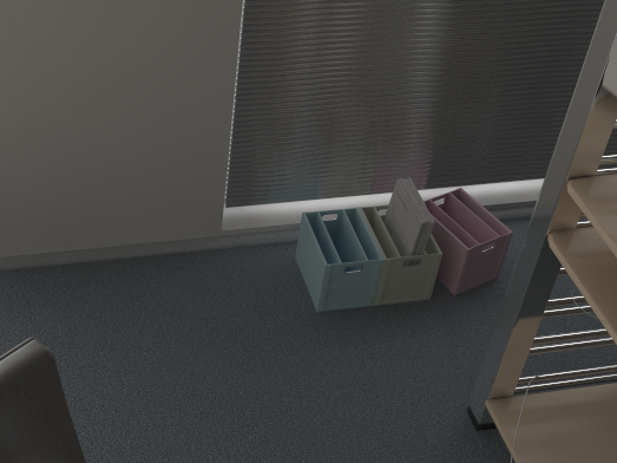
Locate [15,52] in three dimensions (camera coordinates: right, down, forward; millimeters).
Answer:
(-785, -480, 2734)

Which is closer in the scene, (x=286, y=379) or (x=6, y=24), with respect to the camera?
(x=6, y=24)

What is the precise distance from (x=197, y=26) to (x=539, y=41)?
112cm

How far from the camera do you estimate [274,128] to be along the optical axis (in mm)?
3252

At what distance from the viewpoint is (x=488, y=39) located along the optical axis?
3.26 metres

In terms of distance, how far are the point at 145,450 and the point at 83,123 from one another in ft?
3.06

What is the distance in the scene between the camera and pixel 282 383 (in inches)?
118

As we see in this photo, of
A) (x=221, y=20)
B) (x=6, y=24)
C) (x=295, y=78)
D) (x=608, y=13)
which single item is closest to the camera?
(x=608, y=13)

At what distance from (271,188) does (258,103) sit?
35 cm

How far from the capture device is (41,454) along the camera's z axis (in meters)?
1.64

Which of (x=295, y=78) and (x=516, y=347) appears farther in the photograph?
(x=295, y=78)

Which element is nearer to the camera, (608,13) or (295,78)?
(608,13)

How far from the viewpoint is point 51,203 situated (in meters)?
3.11

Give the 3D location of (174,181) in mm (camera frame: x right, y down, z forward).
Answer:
(-413, -154, 3189)

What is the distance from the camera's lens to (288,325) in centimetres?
317

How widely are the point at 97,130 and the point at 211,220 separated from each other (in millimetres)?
534

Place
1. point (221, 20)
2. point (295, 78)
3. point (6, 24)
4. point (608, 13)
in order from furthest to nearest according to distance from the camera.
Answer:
point (295, 78), point (221, 20), point (6, 24), point (608, 13)

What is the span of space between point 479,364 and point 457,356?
67 millimetres

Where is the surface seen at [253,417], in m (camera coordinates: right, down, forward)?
(-0.15, 0.51, 2.89)

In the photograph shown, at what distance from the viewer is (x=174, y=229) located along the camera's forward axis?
332 cm

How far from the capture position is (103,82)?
288cm

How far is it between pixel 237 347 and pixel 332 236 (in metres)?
0.53

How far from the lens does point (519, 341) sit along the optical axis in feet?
9.01
